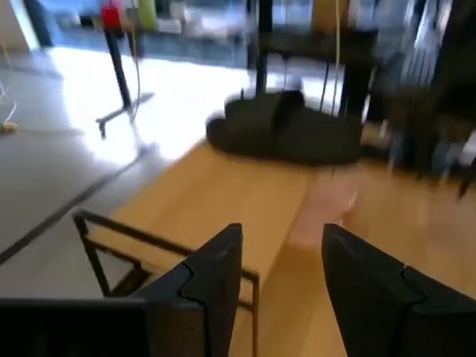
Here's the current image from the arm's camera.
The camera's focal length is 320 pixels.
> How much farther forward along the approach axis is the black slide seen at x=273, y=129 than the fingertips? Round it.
0.34 metres
